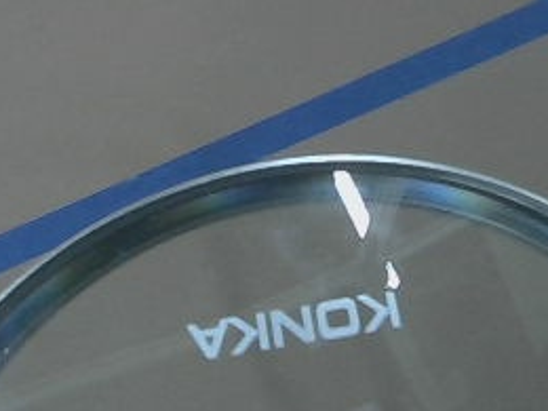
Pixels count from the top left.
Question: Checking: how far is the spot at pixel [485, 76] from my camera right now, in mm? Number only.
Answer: 280

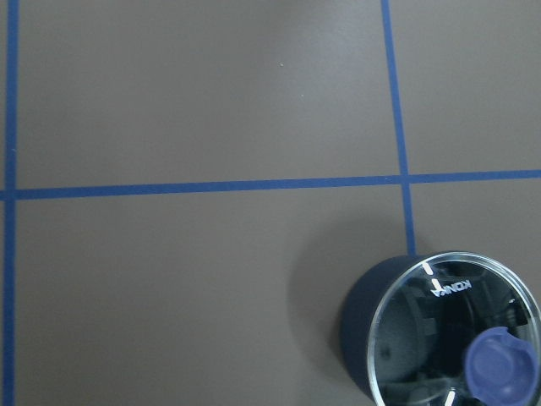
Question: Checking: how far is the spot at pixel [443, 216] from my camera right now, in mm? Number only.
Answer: 444

